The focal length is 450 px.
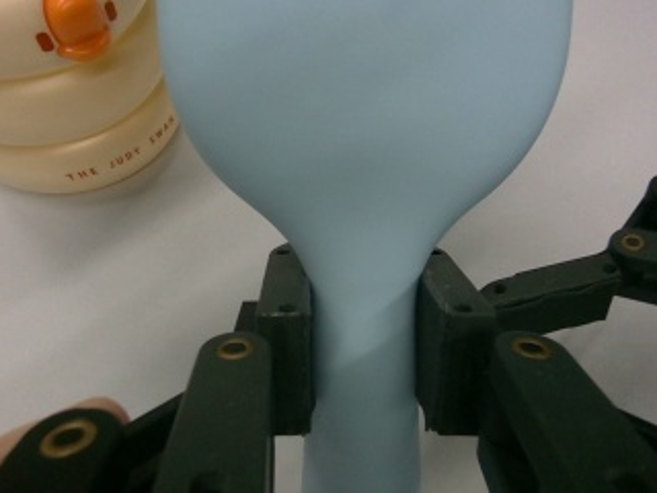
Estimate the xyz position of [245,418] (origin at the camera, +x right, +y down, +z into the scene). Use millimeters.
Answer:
(-10, 21, 54)

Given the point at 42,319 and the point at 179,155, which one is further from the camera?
the point at 179,155

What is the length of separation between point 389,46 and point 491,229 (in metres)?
0.18

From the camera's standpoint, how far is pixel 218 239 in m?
0.20

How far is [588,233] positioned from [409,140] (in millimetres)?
204

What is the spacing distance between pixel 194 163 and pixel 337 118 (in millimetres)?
173

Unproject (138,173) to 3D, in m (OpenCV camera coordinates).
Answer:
(-0.093, -0.036, 0.216)

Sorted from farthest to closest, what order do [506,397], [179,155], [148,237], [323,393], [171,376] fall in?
[179,155]
[148,237]
[171,376]
[323,393]
[506,397]

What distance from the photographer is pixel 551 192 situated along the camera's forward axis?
0.789 ft

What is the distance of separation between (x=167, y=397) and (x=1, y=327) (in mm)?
75

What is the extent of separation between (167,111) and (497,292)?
0.536 ft

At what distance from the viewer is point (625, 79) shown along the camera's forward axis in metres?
0.29

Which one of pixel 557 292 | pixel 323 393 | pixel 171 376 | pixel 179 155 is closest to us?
pixel 323 393

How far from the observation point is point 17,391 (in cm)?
16.6

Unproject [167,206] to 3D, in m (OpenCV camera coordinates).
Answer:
(-0.077, -0.019, 0.210)

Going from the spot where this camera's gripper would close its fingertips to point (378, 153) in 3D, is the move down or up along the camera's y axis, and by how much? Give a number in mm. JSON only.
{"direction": "up", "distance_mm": 22}

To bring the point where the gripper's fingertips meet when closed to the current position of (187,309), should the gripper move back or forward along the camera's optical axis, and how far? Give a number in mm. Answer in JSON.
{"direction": "forward", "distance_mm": 75}

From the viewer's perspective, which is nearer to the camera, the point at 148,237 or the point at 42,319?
the point at 42,319

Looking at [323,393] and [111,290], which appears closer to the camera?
[323,393]

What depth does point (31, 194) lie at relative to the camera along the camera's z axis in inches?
8.06

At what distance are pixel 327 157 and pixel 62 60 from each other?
12.1cm

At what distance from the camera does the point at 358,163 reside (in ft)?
0.22

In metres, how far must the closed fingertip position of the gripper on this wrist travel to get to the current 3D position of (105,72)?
0.12

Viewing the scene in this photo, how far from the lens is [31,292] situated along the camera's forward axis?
0.603ft

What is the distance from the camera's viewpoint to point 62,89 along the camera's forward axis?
0.15 metres

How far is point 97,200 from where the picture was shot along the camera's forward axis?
0.679ft

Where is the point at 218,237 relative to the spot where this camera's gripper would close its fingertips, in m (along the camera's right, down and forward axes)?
(-0.058, -0.012, 0.092)
